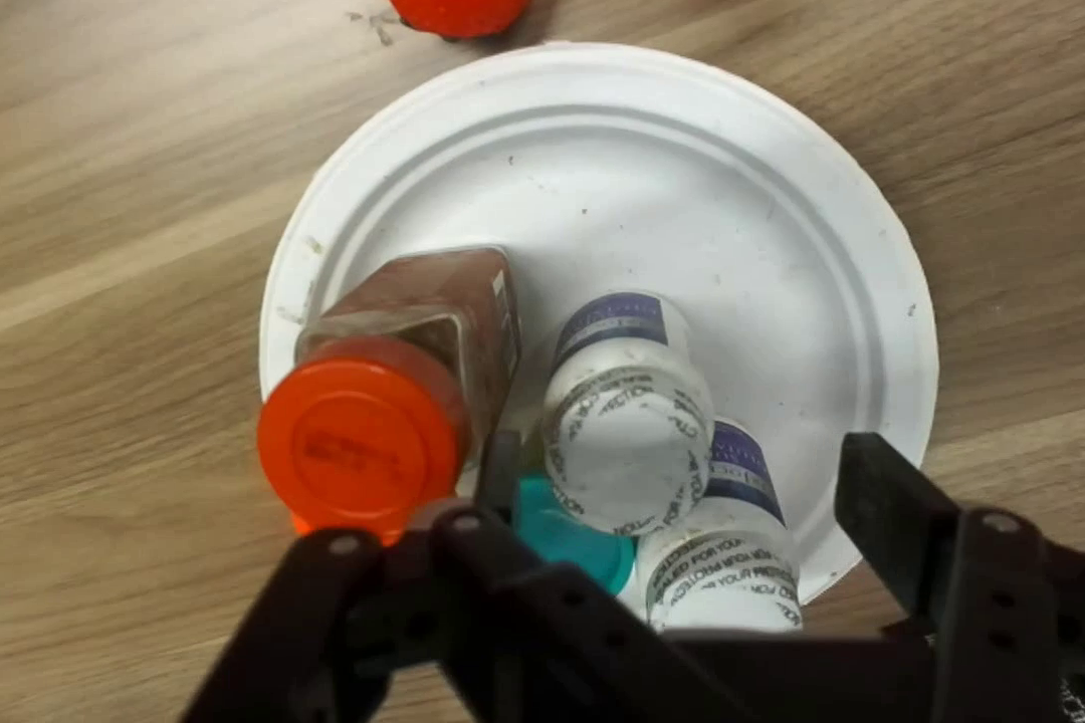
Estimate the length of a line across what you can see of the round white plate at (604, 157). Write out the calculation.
True span ≈ 19.9 cm
Edge pixels: (322, 168), (934, 401)
Apparent span = √((934 − 322)² + (401 − 168)²) = 655 px
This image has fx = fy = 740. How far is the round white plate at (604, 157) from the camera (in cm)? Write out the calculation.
Distance from the camera = focal length × true span / apparent span = 740 × 19.9 / 655 = 22.5 cm
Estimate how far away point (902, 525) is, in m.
0.134
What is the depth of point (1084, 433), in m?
0.249
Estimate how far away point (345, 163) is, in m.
0.219
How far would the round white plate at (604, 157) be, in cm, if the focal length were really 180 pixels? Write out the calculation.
Distance from the camera = focal length × true span / apparent span = 180 × 19.9 / 655 = 5.5 cm
